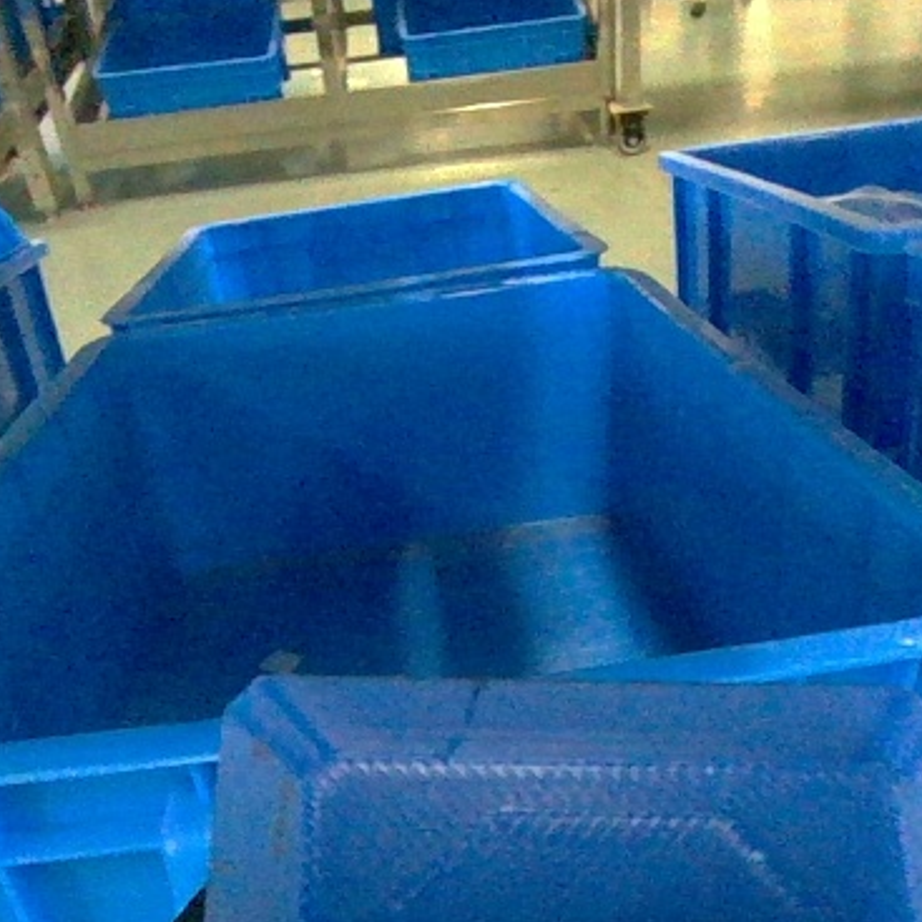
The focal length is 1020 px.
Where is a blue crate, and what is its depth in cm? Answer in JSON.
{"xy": [483, 232], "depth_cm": 99.5}
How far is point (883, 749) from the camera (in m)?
0.060
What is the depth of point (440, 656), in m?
0.557
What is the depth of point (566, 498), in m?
0.651
